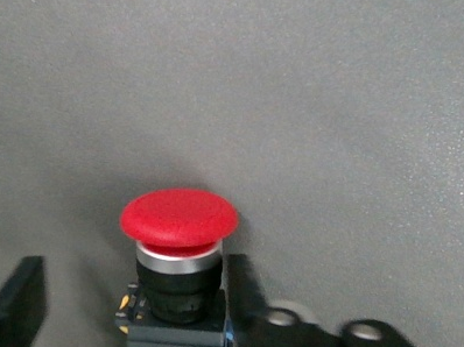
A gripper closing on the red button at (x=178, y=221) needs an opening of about 4 cm.
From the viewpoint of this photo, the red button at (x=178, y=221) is 14 cm away.
